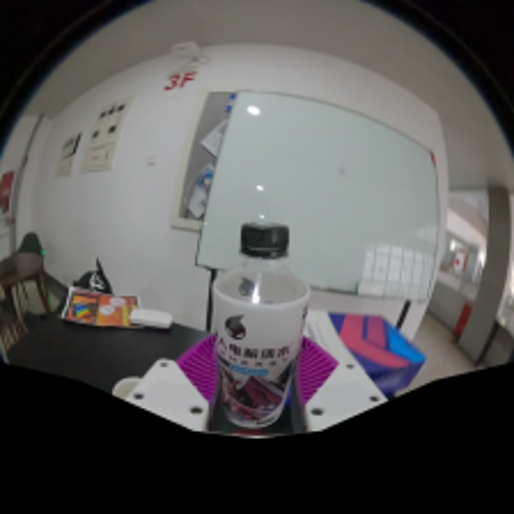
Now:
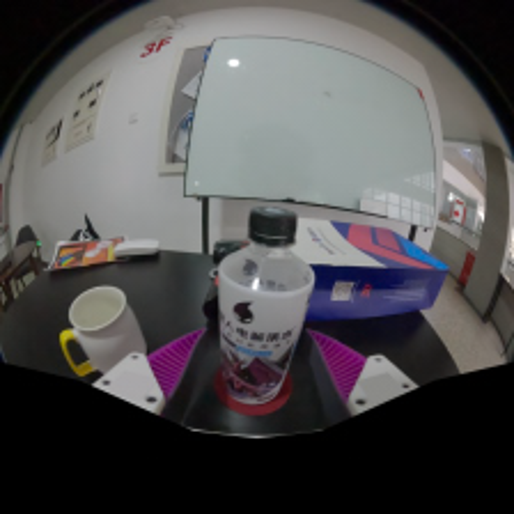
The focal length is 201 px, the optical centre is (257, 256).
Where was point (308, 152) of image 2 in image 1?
[316, 236]
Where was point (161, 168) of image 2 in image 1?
[174, 221]
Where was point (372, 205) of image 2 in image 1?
[371, 287]
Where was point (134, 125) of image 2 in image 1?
[151, 167]
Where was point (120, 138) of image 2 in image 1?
[136, 178]
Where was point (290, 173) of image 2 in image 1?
[297, 255]
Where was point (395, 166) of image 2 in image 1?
[398, 246]
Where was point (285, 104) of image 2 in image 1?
[300, 183]
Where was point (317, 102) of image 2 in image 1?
[331, 181]
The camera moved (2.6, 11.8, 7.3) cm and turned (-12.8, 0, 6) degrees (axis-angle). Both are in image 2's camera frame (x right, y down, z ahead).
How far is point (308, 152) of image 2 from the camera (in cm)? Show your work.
In image 1: (316, 236)
Lens distortion: too large to triangulate
Depth ≈ 68.2 cm
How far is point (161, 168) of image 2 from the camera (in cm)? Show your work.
In image 1: (174, 221)
Lens distortion: too large to triangulate
Depth ≈ 108.7 cm
